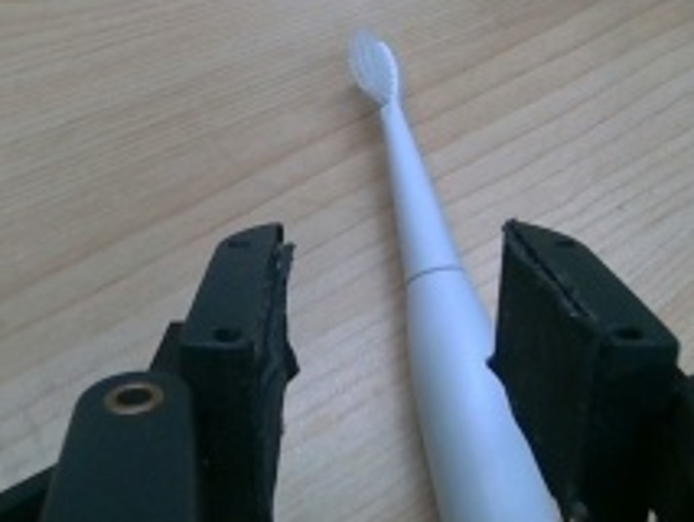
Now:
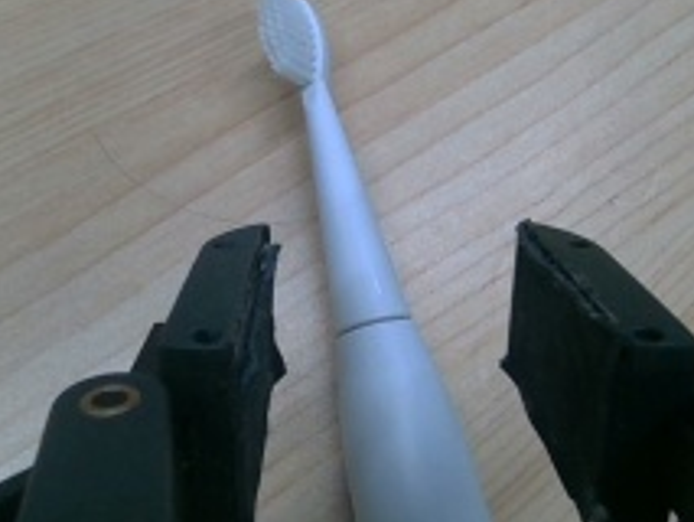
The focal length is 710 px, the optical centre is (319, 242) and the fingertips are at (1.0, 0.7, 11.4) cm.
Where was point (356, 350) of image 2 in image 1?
[422, 296]
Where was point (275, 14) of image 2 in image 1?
[363, 50]
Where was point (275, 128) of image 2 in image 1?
[355, 140]
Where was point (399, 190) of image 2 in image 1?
[452, 190]
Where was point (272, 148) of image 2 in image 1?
[352, 154]
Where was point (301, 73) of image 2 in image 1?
[382, 94]
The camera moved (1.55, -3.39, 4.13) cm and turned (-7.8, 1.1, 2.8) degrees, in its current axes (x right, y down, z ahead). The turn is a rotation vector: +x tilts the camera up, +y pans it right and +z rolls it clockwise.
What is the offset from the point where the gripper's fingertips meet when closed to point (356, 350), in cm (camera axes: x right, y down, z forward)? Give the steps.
Match in image 1: (422, 296)
Lens distortion: small
With the camera's turn undone = (422, 296) rotated by (7.8, -1.1, -2.8) degrees = (408, 194)
Disparity in y = 194 - 350 = -156 px
Pixels from centre = 194 - 242 = -48 px
Depth = (focal length · move down - pixels from centre · move ahead) / disparity = (710 · (-3.39) - (-48) · 4.13) / (-156) = (-2406.9 - (-198.24)) / (-156) = -2208.66 / (-156) = 14.2 cm
Right of the camera = (x - centre x) · depth / focal length = (356 - 319) · 14.2 / 710 = 0.7 cm
Down from the camera = (y - centre y) · depth / focal length = (350 - 242) · 14.2 / 710 = 2.2 cm
Offset = (right, down, depth) - fingertips = (0.7, 2.2, 14.2) - (1.0, 0.7, 11.4) = (-0.3, 1.5, 2.8) cm
Would the fingertips close on that exact spot? no
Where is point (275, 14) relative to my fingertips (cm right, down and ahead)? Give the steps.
Match in image 1: (363, 50)
Lens distortion: small
With the camera's turn undone = (363, 50) rotated by (7.8, -1.1, -2.8) degrees = (339, -60)
Disparity in y = -60 - 14 = -74 px
Pixels from centre = -60 - 242 = -302 px
Depth = (focal length · move down - pixels from centre · move ahead) / disparity = (710 · (-3.39) - (-302) · 4.13) / (-74) = (-2406.9 - (-1247.26)) / (-74) = -1159.64 / (-74) = 15.7 cm
Right of the camera = (x - centre x) · depth / focal length = (275 - 319) · 15.7 / 710 = -1.0 cm
Down from the camera = (y - centre y) · depth / focal length = (14 - 242) · 15.7 / 710 = -5.0 cm
Offset = (right, down, depth) - fingertips = (-1.0, -5.0, 15.7) - (1.0, 0.7, 11.4) = (-2.0, -5.7, 4.3) cm
Would the fingertips close on that exact spot? no
